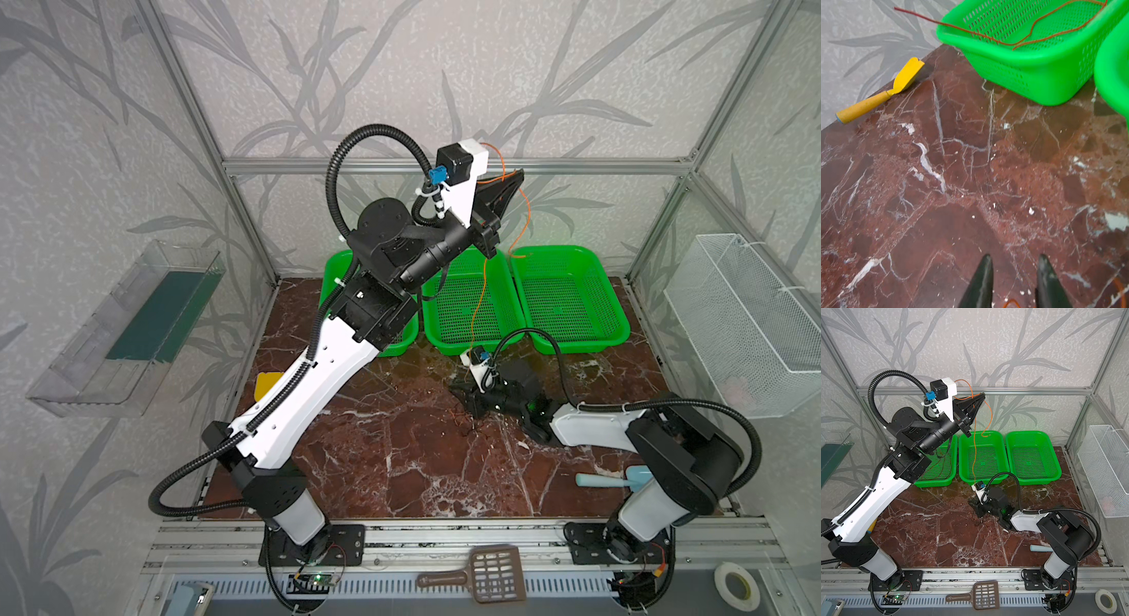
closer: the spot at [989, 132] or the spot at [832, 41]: The spot at [989, 132]
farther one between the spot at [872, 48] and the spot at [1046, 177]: The spot at [872, 48]
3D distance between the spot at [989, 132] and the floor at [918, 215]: 13.4cm
